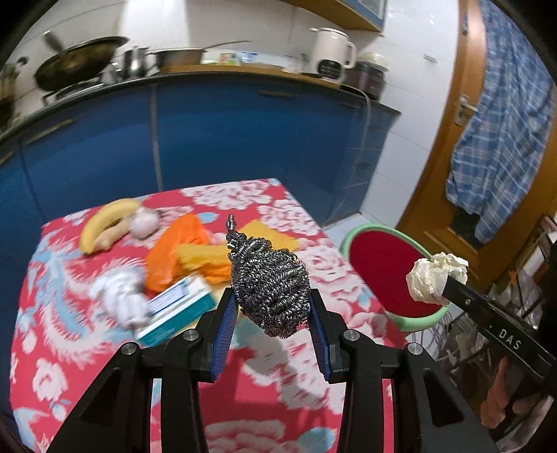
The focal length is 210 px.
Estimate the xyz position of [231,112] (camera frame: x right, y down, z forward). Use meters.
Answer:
(-0.118, -0.352, 0.517)

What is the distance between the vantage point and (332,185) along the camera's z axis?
1036 millimetres

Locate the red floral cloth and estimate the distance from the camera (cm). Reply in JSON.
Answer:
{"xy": [265, 390], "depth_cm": 17.1}

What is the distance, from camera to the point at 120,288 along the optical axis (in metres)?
0.168

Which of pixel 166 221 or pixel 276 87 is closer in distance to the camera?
pixel 166 221

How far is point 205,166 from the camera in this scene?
1.916 feet

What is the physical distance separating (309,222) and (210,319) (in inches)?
12.37

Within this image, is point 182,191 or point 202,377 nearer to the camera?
point 202,377

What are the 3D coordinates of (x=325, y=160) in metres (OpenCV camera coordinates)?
(0.228, -0.343, 0.884)

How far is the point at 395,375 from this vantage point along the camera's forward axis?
0.198ft

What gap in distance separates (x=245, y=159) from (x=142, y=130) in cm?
33.8

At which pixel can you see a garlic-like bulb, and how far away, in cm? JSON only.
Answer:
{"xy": [144, 221], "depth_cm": 28.4}

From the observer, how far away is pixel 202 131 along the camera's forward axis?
507 mm

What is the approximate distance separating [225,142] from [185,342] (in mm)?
603

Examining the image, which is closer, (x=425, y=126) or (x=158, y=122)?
(x=158, y=122)

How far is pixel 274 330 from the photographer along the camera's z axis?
101mm

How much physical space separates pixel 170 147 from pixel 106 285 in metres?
0.438

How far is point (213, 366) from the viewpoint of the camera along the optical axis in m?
0.065

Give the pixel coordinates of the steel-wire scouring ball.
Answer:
(270,282)

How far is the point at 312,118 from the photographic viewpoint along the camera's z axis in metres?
0.694
